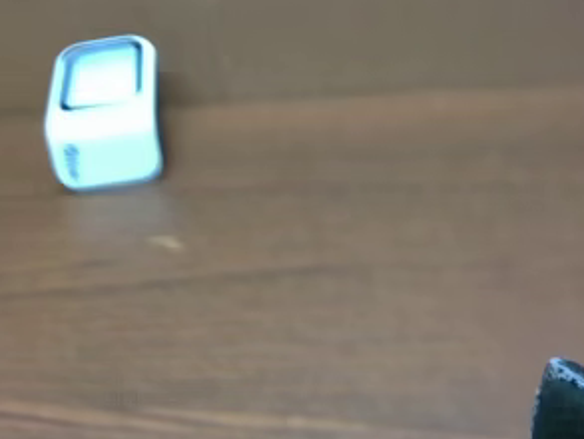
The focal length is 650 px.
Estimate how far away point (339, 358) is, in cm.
34.3
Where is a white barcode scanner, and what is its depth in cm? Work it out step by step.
Pixel: (100, 102)
Endpoints: (46, 116), (153, 110)
Span in the image = sqrt((153 - 46)^2 + (116 - 110)^2) = 107 px
Physical span ≈ 9.2 cm
Depth = focal length * physical span / span in the image = 650 * 9.2 / 107 = 55.9 cm
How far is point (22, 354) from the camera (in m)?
0.386
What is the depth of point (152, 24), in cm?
64.7
